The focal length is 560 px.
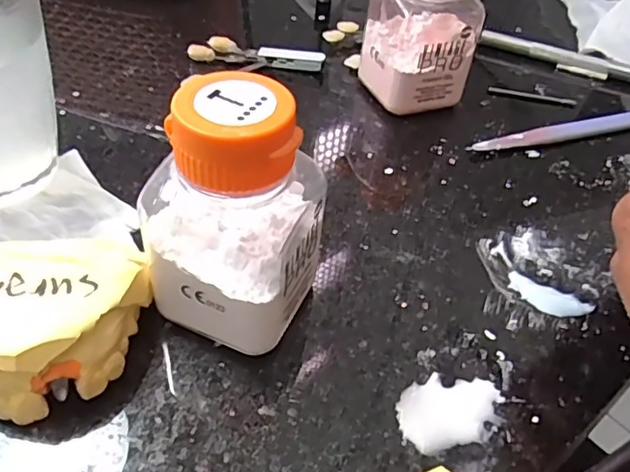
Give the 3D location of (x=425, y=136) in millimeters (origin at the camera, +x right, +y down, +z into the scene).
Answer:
(50, -45, 254)

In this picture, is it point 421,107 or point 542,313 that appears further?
point 421,107

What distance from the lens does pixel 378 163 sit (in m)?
0.236

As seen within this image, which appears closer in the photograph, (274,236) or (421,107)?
(274,236)

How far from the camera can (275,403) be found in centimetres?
15.6

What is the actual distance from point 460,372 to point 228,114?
10.1cm

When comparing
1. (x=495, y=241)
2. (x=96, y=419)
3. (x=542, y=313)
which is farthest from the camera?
(x=495, y=241)

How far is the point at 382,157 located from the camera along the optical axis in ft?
0.786

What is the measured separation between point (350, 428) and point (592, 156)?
0.177m

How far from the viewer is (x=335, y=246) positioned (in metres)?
0.201

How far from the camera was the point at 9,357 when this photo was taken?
0.437 ft

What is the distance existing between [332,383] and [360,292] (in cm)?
3.6

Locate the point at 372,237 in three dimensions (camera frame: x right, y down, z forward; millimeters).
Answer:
(21, 0, 206)

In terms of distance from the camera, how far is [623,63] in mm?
307

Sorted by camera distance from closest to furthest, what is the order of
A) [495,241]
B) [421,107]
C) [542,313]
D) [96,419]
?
1. [96,419]
2. [542,313]
3. [495,241]
4. [421,107]

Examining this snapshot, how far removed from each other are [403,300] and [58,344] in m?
0.104

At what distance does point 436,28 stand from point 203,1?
0.150 metres

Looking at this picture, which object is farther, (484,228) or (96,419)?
(484,228)

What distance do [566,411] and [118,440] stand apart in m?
0.123

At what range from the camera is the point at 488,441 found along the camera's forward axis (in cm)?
15.4

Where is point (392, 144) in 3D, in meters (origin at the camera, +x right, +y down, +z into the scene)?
(0.034, -0.040, 0.247)

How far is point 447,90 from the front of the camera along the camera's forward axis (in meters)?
0.259

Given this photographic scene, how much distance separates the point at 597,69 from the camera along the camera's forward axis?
304 mm
